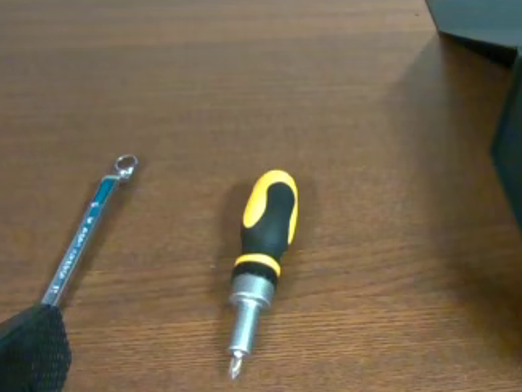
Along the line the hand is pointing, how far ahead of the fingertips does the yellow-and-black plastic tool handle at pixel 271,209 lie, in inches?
6.7 inches.
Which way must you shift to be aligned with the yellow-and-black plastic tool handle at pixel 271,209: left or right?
Left.
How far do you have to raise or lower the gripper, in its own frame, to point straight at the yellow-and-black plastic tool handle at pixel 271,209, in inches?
Down: 3.3 inches.
